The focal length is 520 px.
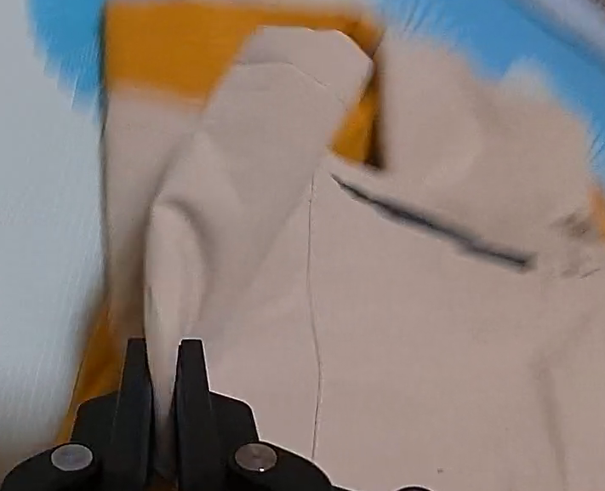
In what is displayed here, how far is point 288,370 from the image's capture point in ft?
0.656

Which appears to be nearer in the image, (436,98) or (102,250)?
(102,250)

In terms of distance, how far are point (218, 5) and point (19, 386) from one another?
223 mm

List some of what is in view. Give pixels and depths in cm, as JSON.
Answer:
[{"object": "large beige garment", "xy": [425, 322], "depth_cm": 25.4}]

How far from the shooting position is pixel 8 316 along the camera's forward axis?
187 millimetres

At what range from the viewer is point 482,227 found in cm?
29.8

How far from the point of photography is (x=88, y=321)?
0.206 metres

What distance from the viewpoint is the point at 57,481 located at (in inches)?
2.78

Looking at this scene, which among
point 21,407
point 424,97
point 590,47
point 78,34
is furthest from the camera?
point 590,47

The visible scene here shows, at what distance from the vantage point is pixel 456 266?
279 mm

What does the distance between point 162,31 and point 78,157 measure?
0.082 metres

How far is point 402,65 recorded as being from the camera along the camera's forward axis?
297mm

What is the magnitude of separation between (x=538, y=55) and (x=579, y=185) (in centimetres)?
30.8

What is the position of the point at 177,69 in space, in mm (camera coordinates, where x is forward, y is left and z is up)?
(242, 59, 87)

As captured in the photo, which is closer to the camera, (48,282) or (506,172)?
(48,282)

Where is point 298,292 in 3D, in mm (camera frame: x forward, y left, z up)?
(217, 1, -19)

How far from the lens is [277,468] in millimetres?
83

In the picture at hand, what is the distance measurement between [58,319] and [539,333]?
0.273 meters
